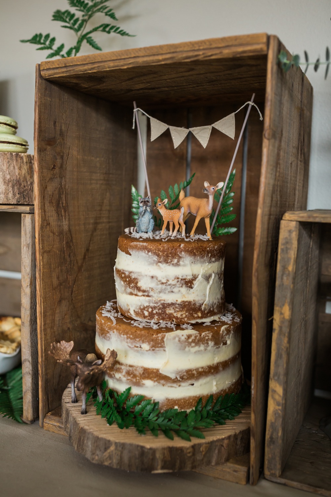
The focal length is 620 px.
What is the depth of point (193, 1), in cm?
98.6
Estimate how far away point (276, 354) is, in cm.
75.5
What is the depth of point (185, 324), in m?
0.815
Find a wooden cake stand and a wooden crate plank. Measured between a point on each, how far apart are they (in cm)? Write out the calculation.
Wooden cake stand: pixel (148, 444), depth: about 74.9 cm
Wooden crate plank: pixel (270, 213), depth: about 74.7 cm
Difference in the image plane: about 31.3 cm
Depth difference = 74.9 - 74.7 = 0.2 cm
Distance = sqrt(difference in the image plane^2 + depth difference^2) = sqrt(31.3^2 + 0.2^2) = 31.3 cm
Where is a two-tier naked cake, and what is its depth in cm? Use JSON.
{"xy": [171, 322], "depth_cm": 81.3}
